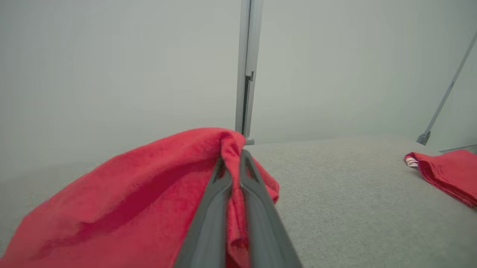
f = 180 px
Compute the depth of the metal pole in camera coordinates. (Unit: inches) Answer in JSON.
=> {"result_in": 38.5}
